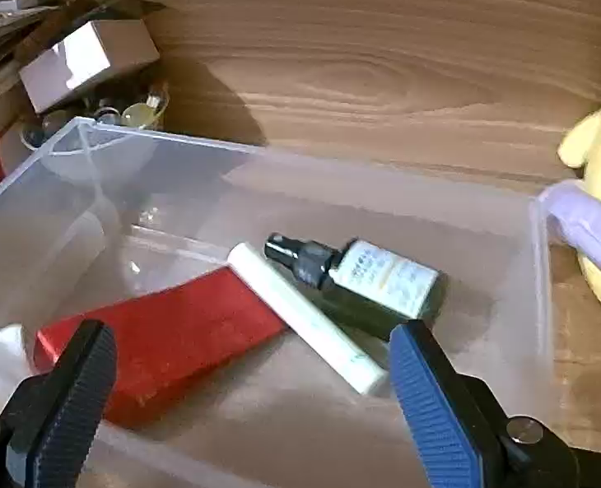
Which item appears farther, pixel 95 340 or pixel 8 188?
pixel 8 188

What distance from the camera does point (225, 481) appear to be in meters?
0.131

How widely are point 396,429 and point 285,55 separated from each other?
248 mm

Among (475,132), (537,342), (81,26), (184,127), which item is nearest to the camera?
(537,342)

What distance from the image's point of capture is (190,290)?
0.261m

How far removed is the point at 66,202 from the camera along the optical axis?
27.3cm

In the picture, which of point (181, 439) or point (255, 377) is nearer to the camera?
point (181, 439)

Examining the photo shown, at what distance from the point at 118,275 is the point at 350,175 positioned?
0.150 metres

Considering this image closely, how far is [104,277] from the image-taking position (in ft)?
0.945

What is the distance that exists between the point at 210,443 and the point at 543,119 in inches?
11.46

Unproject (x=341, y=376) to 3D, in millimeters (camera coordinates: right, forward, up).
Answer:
(20, 240, -64)

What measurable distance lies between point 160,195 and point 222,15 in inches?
5.35

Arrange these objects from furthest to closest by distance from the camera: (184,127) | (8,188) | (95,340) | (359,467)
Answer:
(184,127) → (8,188) → (359,467) → (95,340)

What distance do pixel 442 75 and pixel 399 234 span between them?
129 millimetres

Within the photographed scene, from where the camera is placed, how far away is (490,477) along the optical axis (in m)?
0.070

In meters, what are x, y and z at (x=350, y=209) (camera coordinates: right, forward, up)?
(0.025, 0.256, 0.017)

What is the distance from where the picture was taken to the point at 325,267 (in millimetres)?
251

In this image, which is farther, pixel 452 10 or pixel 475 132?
pixel 475 132

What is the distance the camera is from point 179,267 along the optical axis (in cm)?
29.3

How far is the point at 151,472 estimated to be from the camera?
0.159 m

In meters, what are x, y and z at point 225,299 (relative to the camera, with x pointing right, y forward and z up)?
(-0.038, 0.261, -0.029)

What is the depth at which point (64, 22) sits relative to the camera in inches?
10.98

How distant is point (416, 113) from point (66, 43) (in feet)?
0.787
